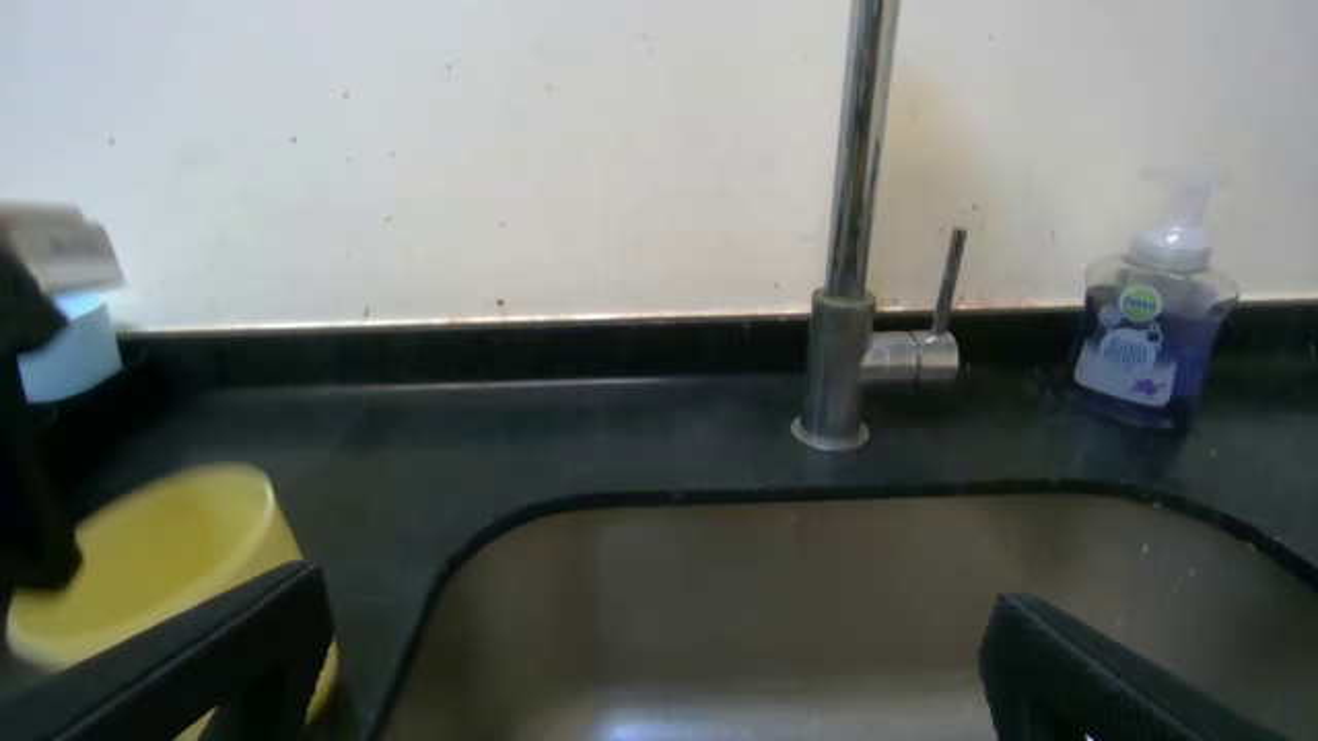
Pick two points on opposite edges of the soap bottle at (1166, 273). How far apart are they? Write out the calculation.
True size ≈ 14.0 cm
Edges: (1118, 419), (1200, 173)
Size in pixels = √((1200 - 1118)² + (419 - 173)²) = 259 px
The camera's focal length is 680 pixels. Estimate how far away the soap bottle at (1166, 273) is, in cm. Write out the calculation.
Depth = focal length · true size / size in pixels = 680 · 14.0 / 259 = 36.8 cm
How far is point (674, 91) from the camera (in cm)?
38.0
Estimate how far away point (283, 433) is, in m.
0.41
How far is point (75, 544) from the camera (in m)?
0.21
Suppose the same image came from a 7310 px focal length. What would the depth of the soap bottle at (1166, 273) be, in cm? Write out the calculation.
Depth = focal length · true size / size in pixels = 7310 · 14.0 / 259 = 395.1 cm
